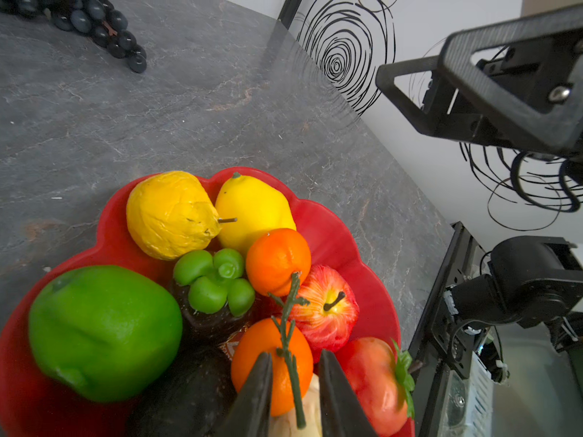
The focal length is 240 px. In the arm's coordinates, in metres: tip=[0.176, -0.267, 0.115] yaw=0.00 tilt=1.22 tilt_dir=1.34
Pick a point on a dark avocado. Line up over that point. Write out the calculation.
Dark avocado: at (184, 393)
Going straight down, the gripper lands at: (211, 397)
Offset right in the picture ≈ -0.029 m
Offset up in the picture ≈ -0.005 m
Picture right, in the arm's axes = (cos(yaw), sin(yaw)) = (cos(0.00), sin(0.00)) = (1.000, 0.000)
Picture up, in the arm's axes = (-sin(yaw), cos(yaw)) = (0.000, 1.000)
Move = offset right · picture right + offset up · picture up = -0.029 · (1.000, 0.000) + (-0.005) · (0.000, 1.000) = (-0.029, -0.005) m
New position = tip + move = (0.176, -0.267) + (-0.029, -0.005) = (0.147, -0.272) m
Length of the move = √((-0.029)² + (-0.005)²) = 0.029 m
Lined up already (within 0.02 m)? 0.029 ≥ 0.02, so no
